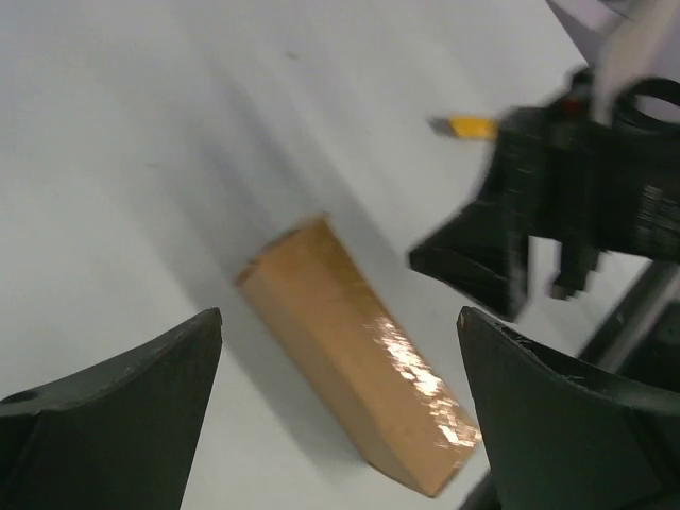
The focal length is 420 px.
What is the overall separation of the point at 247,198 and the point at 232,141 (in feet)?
0.165

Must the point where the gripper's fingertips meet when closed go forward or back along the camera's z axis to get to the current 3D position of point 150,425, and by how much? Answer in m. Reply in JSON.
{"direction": "back", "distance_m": 0.056}

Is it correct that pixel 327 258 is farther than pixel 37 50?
No

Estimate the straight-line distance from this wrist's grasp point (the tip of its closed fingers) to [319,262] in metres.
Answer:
0.114

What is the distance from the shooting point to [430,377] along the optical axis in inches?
10.68

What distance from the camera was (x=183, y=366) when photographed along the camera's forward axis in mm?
112

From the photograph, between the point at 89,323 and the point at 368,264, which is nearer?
the point at 89,323

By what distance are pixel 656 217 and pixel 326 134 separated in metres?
0.275

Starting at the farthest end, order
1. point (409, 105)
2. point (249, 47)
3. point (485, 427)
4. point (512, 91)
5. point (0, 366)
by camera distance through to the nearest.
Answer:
1. point (512, 91)
2. point (409, 105)
3. point (249, 47)
4. point (0, 366)
5. point (485, 427)

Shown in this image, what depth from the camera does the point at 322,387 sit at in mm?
304

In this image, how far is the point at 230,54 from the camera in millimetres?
363

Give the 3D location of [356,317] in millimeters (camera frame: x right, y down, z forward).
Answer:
(8, 37, 263)

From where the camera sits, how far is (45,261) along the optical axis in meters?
0.276

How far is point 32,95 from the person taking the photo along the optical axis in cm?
29.6

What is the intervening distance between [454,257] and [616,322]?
1.166 ft

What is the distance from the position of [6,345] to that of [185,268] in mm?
117

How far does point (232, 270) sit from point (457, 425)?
196 millimetres

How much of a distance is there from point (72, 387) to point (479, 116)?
0.472 m

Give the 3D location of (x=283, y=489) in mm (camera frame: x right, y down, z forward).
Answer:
(-44, 169, 302)

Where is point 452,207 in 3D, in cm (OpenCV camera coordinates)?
(10.9, -5.1, 41.9)

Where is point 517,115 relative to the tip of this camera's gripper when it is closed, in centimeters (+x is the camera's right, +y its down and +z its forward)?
(7.3, -7.6, 1.8)

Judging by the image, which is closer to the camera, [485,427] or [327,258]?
[485,427]

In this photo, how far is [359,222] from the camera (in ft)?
1.228

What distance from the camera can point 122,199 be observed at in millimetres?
304

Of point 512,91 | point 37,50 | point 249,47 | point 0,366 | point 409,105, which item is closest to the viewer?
point 0,366

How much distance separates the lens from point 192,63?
34.8 cm

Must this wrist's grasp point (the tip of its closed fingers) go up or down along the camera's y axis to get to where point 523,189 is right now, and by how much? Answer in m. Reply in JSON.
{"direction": "up", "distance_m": 0.047}
